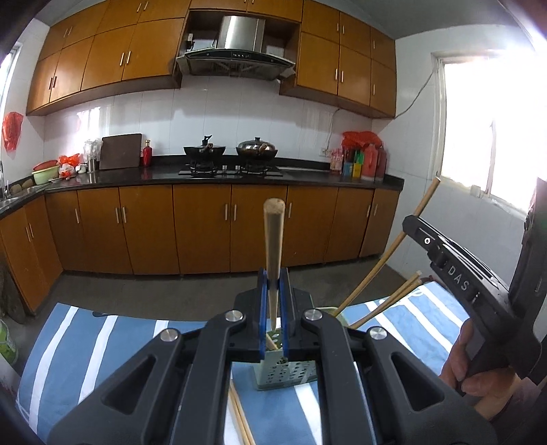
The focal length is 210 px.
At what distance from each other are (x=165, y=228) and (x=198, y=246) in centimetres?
25.8

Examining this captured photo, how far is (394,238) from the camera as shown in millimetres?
1837

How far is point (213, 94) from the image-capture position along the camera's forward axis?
1506 mm

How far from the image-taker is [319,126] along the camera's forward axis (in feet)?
6.16

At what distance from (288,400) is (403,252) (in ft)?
6.29

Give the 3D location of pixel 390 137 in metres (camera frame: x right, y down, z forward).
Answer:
(1.207, -0.875, 1.779)

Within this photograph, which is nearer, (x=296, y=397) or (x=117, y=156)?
(x=296, y=397)

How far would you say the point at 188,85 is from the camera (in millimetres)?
1405

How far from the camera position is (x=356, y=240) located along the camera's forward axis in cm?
177.3

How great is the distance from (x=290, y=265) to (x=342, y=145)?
128.4 centimetres

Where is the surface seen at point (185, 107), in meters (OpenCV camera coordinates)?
(-0.746, -0.985, 1.477)

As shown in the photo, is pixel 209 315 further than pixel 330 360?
Yes

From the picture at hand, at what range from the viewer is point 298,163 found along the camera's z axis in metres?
1.94

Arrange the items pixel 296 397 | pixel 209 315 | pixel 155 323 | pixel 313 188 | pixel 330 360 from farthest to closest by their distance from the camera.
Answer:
pixel 313 188
pixel 209 315
pixel 155 323
pixel 296 397
pixel 330 360

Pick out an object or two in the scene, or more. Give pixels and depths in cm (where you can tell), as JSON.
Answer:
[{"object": "wooden chopstick", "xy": [272, 239]}, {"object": "pale green perforated utensil holder", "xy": [291, 371], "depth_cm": 25.8}]

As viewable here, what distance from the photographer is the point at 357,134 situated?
1.88 metres

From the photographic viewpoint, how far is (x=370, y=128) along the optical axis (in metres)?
2.03

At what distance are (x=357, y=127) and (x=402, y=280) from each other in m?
1.64
